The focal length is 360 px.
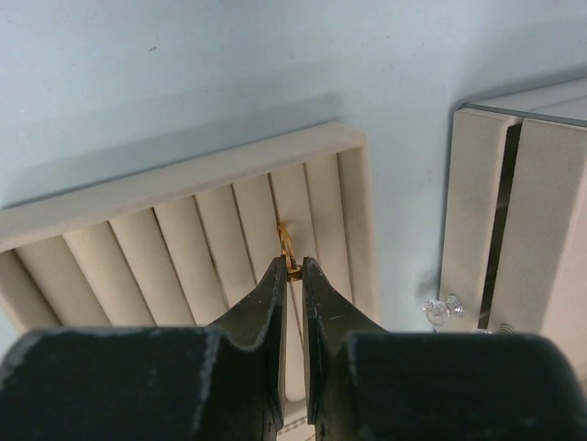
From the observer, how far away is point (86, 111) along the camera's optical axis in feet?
0.397

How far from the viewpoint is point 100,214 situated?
0.113m

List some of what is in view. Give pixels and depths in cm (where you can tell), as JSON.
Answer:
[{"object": "small gold ring", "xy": [289, 243]}, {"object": "beige slotted tray", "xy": [183, 179], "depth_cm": 12.6}]

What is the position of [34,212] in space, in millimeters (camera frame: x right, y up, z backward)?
(-88, 3, -118)

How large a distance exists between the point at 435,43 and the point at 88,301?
0.182 meters

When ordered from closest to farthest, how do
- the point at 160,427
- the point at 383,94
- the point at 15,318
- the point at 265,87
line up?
the point at 160,427, the point at 15,318, the point at 265,87, the point at 383,94

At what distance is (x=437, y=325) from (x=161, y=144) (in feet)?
0.594

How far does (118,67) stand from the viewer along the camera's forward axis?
0.120 m

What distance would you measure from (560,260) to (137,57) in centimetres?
18.5

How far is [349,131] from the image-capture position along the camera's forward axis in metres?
0.141

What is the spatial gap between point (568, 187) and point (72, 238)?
0.609ft

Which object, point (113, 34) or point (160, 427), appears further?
point (113, 34)

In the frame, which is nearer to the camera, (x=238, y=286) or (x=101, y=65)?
(x=101, y=65)

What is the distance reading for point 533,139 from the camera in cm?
14.7

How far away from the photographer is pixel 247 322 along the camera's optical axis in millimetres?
81

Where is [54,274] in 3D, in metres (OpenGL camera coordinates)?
(-0.085, -0.018, -0.124)

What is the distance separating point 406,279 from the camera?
21.8cm

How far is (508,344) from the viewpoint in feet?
0.110
